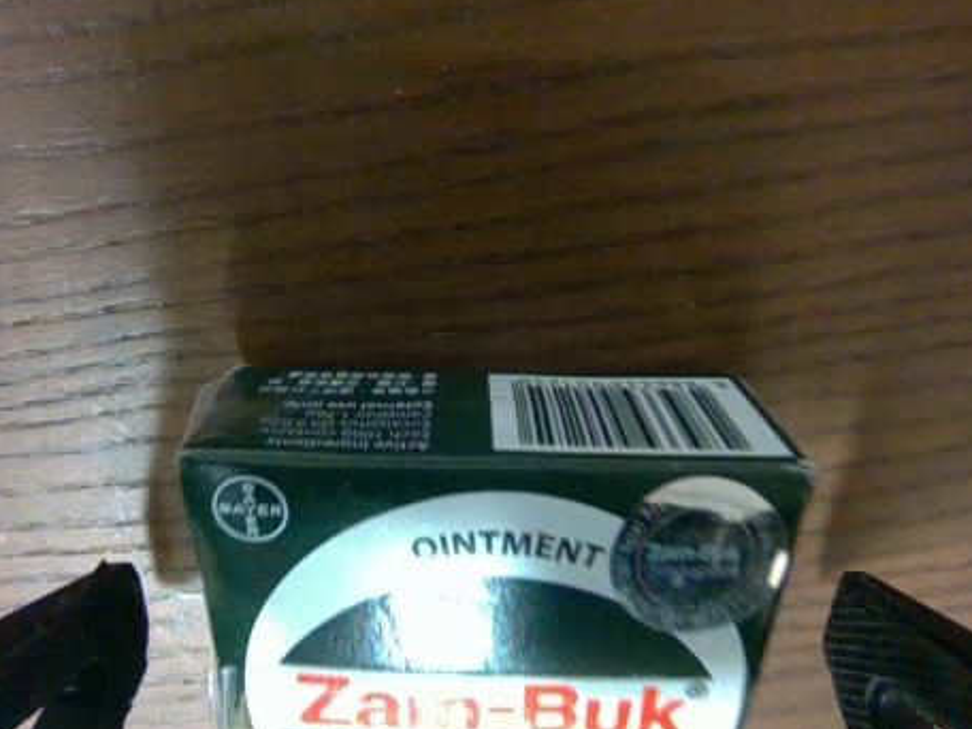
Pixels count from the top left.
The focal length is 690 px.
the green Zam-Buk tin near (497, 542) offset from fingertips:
Right: 0.2 centimetres; up: 2.7 centimetres; back: 1.6 centimetres.
